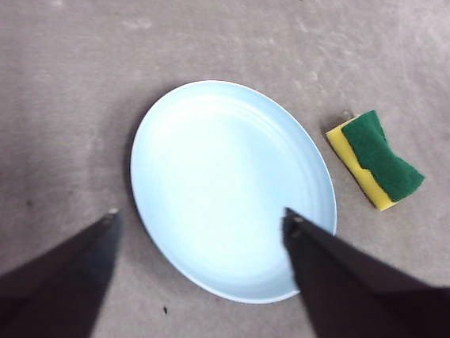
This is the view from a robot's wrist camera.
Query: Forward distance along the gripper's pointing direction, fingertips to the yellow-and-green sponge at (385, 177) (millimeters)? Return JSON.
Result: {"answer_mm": 253}
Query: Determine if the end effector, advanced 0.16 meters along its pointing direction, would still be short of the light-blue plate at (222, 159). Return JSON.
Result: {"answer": true}
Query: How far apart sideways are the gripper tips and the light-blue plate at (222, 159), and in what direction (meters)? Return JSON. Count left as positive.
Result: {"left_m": -0.019}
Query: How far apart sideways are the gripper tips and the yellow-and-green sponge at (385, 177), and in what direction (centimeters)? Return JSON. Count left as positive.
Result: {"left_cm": -20.4}
